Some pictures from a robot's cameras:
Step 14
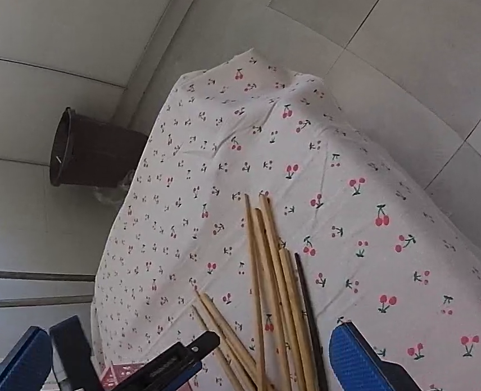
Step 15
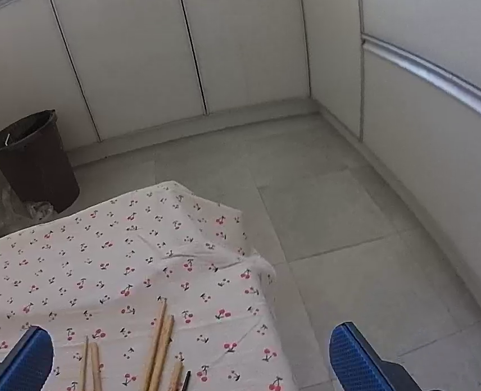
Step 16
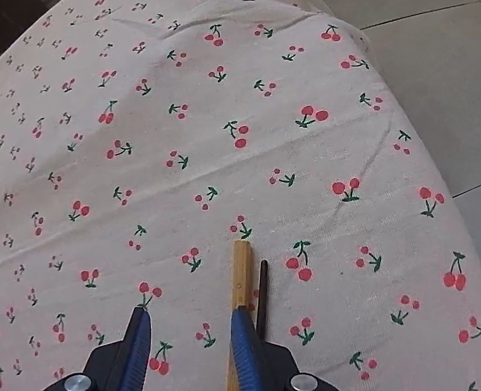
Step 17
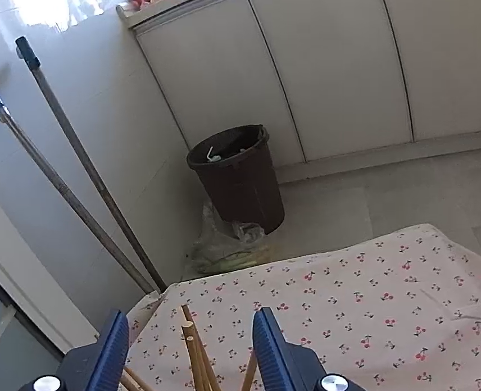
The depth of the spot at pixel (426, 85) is 97.4 centimetres.
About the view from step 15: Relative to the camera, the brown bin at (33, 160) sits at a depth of 88.5 centimetres.
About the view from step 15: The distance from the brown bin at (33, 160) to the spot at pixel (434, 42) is 105.1 centimetres.
